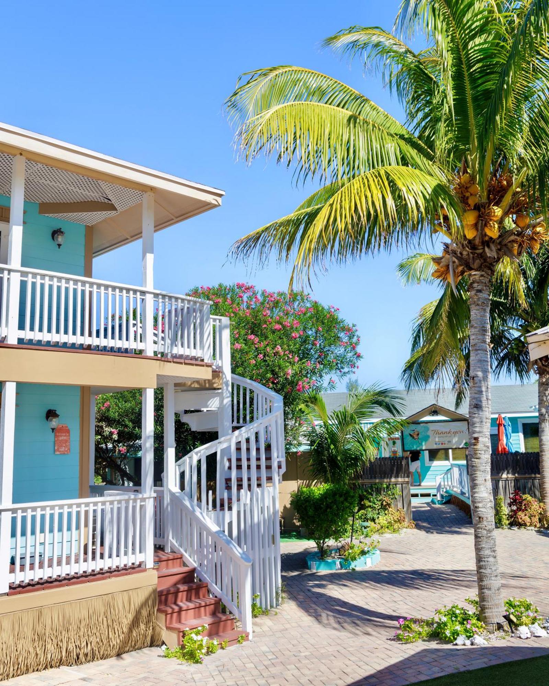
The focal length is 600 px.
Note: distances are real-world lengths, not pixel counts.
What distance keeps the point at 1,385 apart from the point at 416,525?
40.3 ft

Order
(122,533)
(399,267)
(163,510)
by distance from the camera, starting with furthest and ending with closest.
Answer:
1. (399,267)
2. (163,510)
3. (122,533)

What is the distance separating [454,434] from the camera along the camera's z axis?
20.0 metres

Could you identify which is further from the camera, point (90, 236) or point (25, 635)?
point (90, 236)

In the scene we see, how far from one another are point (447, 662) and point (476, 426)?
2797 mm

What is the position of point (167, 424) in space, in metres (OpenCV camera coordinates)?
(-1.75, 1.33, 9.77)

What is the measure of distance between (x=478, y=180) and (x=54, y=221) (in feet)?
23.4

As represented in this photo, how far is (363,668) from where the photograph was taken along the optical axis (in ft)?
21.4

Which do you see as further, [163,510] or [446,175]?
[163,510]

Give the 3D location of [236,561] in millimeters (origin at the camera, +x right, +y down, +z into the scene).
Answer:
(-518, 2984, 8188)

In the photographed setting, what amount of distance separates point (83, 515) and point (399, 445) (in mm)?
17773

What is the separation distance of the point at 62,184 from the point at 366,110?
478 centimetres

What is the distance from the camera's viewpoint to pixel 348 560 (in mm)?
11820

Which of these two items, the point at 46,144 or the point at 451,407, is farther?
the point at 451,407

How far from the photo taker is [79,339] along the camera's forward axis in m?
8.20

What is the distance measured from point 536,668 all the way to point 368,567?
20.1ft

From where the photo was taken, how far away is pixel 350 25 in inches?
329

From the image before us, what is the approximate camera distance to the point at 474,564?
11.6 metres

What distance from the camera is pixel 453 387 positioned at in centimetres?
1482

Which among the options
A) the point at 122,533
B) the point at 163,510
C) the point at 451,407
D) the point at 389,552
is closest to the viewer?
the point at 122,533

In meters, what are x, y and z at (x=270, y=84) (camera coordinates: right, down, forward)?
(-0.05, -3.42, 7.93)

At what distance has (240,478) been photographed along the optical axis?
1027 centimetres

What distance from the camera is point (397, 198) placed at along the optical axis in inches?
305
